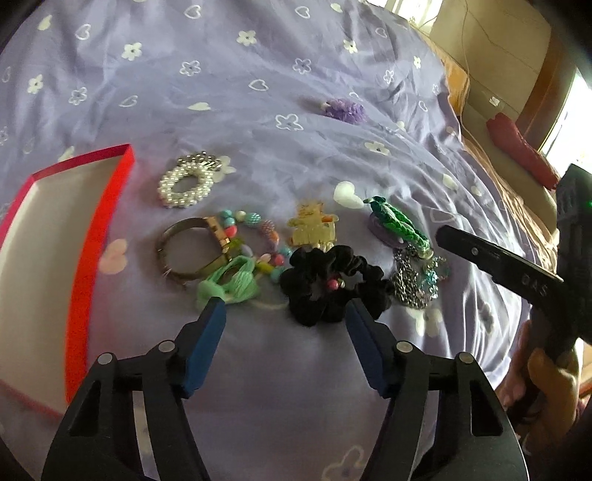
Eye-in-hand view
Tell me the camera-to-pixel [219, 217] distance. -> ~7.9 inches
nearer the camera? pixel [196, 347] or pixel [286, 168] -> Pixel [196, 347]
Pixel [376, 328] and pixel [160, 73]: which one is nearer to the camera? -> Pixel [376, 328]
